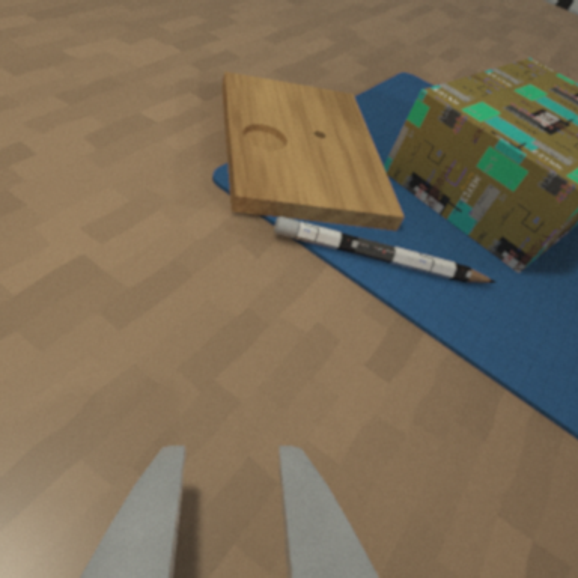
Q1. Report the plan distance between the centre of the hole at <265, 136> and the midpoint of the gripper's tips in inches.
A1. 7.8

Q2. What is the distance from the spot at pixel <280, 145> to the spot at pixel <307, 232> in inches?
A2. 3.0

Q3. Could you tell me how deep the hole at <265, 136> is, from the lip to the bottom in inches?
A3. 0.2

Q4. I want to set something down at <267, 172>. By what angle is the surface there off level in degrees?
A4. 0

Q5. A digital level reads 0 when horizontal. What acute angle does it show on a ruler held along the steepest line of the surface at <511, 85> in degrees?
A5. 0

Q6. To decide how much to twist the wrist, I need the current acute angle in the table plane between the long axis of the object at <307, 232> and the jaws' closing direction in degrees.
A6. 9

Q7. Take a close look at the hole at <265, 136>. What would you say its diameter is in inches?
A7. 1.0

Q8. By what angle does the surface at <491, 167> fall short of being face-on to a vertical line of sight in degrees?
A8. 90

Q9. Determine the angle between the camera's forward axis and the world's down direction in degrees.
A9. 45

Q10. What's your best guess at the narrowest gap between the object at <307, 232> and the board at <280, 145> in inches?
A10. 0.3

